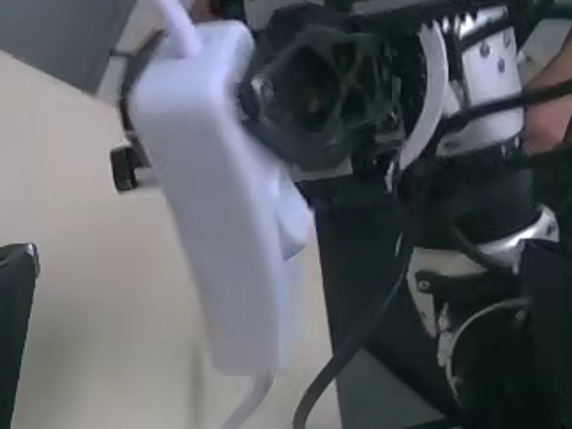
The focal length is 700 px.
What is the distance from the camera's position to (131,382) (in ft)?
1.095

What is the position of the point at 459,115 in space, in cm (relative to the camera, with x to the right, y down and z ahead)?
(6.7, -3.9, 27.7)

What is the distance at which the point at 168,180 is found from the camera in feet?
0.321

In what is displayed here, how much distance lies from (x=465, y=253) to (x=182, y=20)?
241 millimetres

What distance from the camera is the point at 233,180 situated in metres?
0.097

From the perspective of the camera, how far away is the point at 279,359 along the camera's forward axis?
0.119 m

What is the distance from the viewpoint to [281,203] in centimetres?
10.5

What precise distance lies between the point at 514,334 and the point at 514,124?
91mm

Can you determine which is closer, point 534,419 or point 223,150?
point 223,150

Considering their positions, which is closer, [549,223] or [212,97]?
[212,97]

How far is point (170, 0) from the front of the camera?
0.327 ft

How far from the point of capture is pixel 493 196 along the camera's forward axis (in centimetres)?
31.1

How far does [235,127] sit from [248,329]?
36 millimetres

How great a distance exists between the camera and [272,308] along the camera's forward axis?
4.37 inches

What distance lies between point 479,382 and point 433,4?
222mm

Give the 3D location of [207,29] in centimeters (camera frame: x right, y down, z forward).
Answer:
(-1.2, -2.8, 10.3)

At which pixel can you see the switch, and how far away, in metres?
(225,198), 0.099 metres
